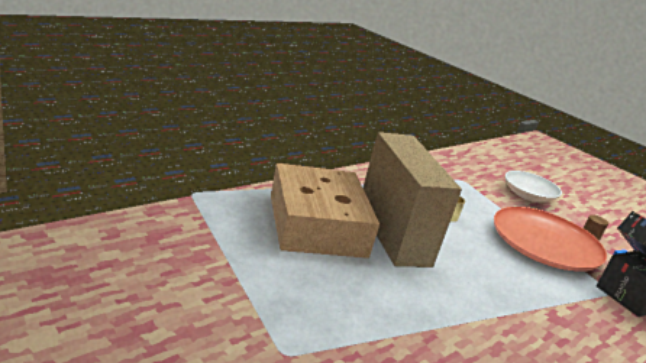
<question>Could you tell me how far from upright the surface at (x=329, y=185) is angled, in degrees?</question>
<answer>~87 deg</answer>
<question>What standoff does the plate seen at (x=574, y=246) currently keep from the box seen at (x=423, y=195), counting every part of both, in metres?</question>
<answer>~0.156 m</answer>
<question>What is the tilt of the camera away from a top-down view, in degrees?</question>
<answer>~65 deg</answer>
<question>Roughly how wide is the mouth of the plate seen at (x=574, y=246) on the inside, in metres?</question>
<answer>~0.190 m</answer>
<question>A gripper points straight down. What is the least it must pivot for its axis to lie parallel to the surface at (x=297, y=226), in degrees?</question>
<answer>~0 deg</answer>
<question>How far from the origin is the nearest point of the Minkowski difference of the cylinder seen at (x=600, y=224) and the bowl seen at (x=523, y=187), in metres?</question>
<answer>~0.079 m</answer>
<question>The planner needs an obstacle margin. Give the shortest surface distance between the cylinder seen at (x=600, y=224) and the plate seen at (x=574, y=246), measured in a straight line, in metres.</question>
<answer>~0.023 m</answer>
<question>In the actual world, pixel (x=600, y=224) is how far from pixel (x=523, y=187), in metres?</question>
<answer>~0.198 m</answer>
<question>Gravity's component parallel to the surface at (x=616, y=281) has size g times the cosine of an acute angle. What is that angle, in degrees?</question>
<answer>~0 deg</answer>
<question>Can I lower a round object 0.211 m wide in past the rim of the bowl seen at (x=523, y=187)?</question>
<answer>No</answer>
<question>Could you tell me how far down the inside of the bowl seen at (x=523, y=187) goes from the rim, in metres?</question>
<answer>~0.026 m</answer>
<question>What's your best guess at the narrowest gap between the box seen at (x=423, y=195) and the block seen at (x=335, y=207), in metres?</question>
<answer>~0.019 m</answer>
